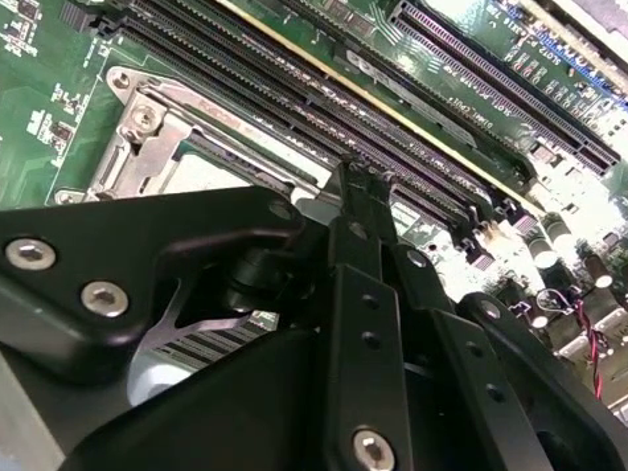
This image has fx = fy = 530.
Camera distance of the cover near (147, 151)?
The distance from the camera to the cover near (147, 151) is 17.5 centimeters.
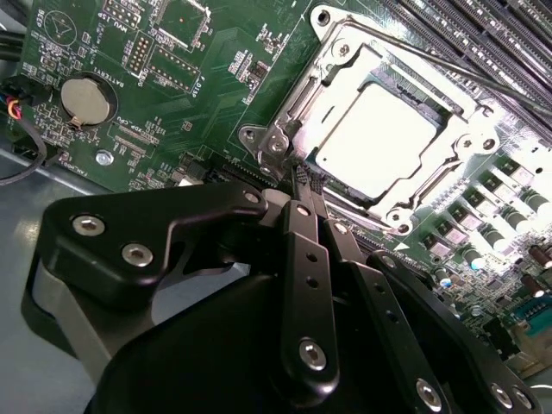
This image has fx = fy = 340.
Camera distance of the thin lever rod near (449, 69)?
The distance from the camera to the thin lever rod near (449, 69) is 13.7 centimeters.
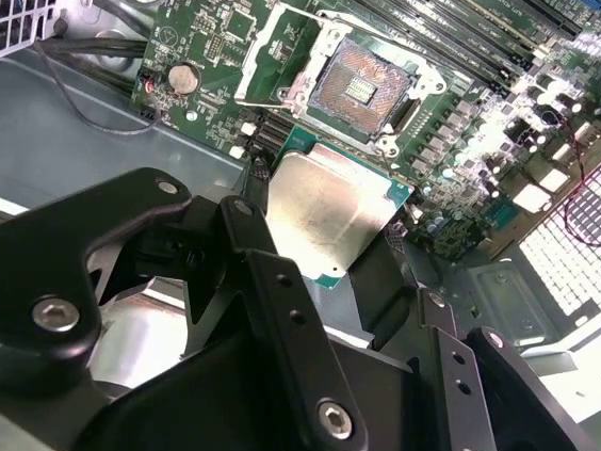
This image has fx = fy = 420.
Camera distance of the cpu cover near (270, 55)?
The distance from the camera to the cpu cover near (270, 55) is 28.7 centimeters.
